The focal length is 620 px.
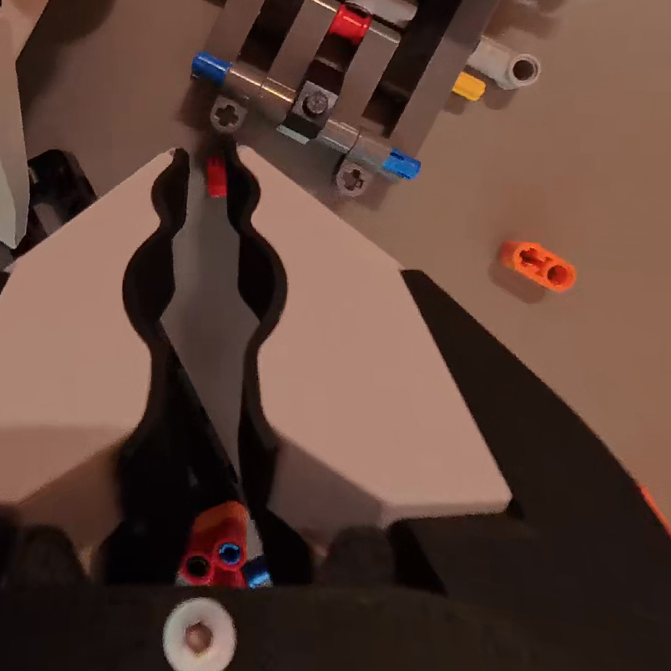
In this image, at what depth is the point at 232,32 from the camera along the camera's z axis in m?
0.13

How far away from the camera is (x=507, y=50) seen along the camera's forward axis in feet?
0.48

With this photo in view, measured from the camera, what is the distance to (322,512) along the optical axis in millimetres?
76

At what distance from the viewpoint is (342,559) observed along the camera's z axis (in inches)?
2.55

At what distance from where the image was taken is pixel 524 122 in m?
0.16

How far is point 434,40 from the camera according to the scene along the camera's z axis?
139 millimetres

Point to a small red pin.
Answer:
(215, 181)

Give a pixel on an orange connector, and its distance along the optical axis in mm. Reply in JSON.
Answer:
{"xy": [538, 264], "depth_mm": 158}

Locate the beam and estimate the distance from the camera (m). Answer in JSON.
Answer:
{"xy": [188, 432], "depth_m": 0.160}

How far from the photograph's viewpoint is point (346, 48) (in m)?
0.14
